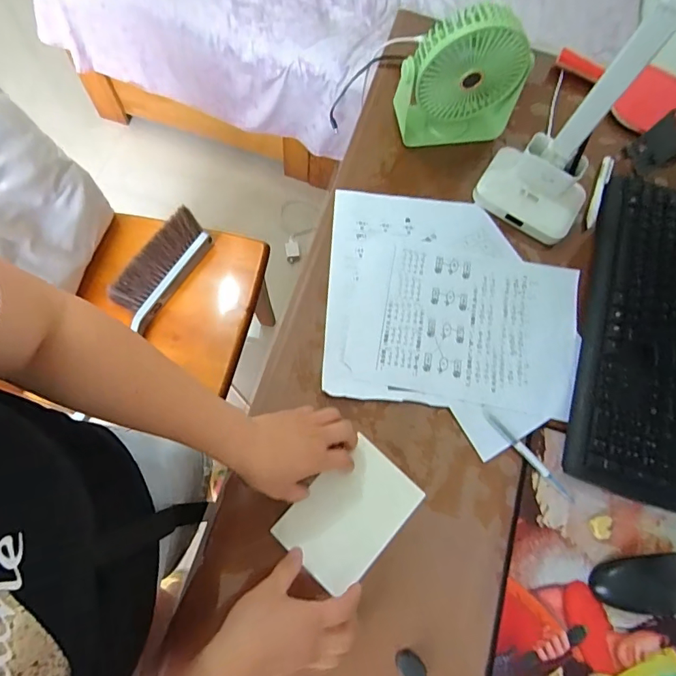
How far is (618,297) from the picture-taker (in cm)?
59.5

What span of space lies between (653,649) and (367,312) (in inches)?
18.89

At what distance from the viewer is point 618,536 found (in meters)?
0.518

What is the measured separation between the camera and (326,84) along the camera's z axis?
1133 millimetres

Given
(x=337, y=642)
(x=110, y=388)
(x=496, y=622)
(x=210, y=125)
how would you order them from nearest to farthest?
1. (x=110, y=388)
2. (x=337, y=642)
3. (x=496, y=622)
4. (x=210, y=125)

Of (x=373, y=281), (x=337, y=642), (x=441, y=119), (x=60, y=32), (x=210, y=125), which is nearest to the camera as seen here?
(x=337, y=642)

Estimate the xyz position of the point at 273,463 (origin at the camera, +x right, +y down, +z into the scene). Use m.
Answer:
(-0.063, 0.122, 0.442)

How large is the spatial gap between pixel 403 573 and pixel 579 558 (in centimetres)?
20.0

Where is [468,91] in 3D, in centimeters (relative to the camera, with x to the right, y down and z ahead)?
(18.2, -34.3, 63.2)

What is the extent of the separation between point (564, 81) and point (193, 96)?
0.984 metres

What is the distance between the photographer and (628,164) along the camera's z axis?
71.1 cm

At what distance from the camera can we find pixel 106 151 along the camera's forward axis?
1599mm

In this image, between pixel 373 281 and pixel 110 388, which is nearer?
pixel 110 388

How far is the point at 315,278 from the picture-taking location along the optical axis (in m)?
0.605

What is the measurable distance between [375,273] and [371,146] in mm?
208

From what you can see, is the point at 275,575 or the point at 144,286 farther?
the point at 144,286

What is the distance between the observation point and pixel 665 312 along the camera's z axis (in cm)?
58.6

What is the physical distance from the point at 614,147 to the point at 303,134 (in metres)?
0.836

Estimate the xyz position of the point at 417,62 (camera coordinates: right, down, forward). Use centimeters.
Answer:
(10.2, -35.3, 58.4)

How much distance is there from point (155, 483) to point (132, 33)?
117.6 cm

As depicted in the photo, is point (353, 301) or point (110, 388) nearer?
point (110, 388)

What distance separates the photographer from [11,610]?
0.658 feet

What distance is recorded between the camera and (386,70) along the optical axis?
72.2 centimetres
